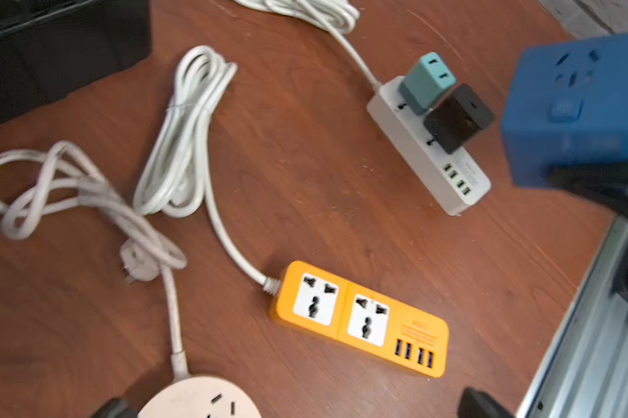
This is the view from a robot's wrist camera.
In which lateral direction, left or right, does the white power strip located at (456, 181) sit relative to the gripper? My answer: right.
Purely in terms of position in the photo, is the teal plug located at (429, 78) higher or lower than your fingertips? In the photo, the teal plug located at (429, 78) appears higher than the fingertips.
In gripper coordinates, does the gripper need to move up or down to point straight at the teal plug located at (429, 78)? To aim directly at the teal plug located at (429, 78), the end effector must shift, in its own frame, up.
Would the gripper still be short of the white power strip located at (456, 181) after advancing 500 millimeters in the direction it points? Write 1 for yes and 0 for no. 0
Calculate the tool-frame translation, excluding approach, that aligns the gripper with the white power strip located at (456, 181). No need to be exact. Go 17 centimeters to the right and 6 centimeters down.
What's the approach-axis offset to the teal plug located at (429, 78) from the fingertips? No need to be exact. The teal plug located at (429, 78): 31 centimeters.
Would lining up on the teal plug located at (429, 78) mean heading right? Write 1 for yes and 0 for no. 1
